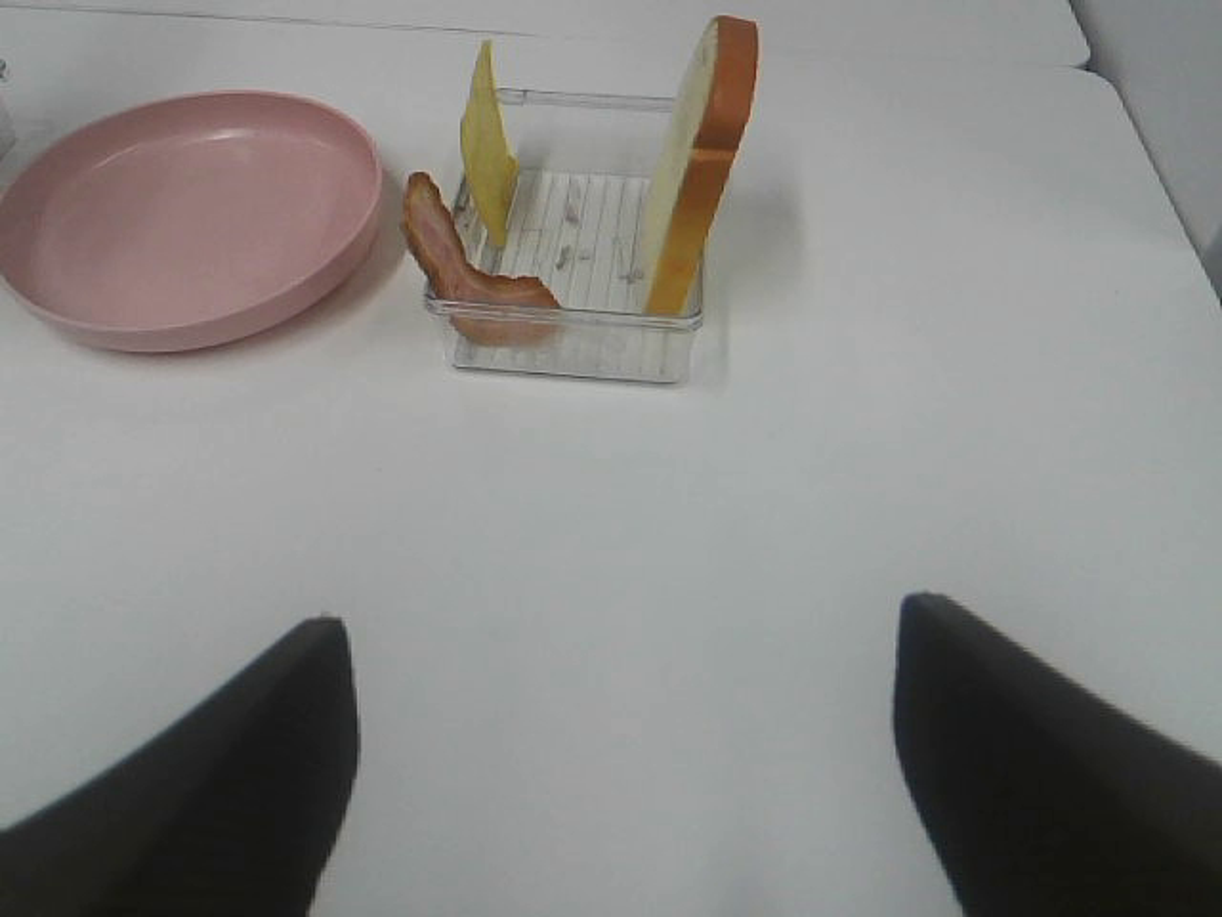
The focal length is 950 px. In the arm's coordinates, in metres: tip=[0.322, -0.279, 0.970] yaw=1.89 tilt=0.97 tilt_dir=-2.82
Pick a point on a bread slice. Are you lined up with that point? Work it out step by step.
Bread slice: at (715, 96)
Going straight down, the gripper lands: below the image
Error right in the image ≈ 0.049 m
Error up in the image ≈ 0.308 m
Image right, in the arm's axes = (cos(yaw), sin(yaw)) = (cos(1.89), sin(1.89)) = (-0.314, 0.949)
Image up, in the arm's axes = (-sin(yaw), cos(yaw)) = (-0.949, -0.314)
Move = error right * image right + error up * image up = 0.049 * (-0.314, 0.949) + 0.308 * (-0.949, -0.314) = (-0.308, -0.050) m
New position = tip + move = (0.322, -0.279) + (-0.308, -0.050) = (0.014, -0.329) m
Length of the move = sqrt((-0.308)^2 + (-0.050)^2) = 0.312 m
Lined up (within 0.02 m)? 0.312 >= 0.02, so no
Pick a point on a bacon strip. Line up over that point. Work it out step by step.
Bacon strip: at (430, 234)
Going straight down, the gripper lands: below the image
Error right in the image ≈ -0.077 m
Error up in the image ≈ 0.280 m
Image right, in the arm's axes = (cos(yaw), sin(yaw)) = (cos(1.89), sin(1.89)) = (-0.314, 0.949)
Image up, in the arm's axes = (-sin(yaw), cos(yaw)) = (-0.949, -0.314)
Move = error right * image right + error up * image up = -0.077 * (-0.314, 0.949) + 0.280 * (-0.949, -0.314) = (-0.242, -0.161) m
New position = tip + move = (0.322, -0.279) + (-0.242, -0.161) = (0.080, -0.440) m
Length of the move = sqrt((-0.242)^2 + (-0.161)^2) = 0.291 m
Lined up to begin with (within 0.02 m)? 0.291 >= 0.02, so no
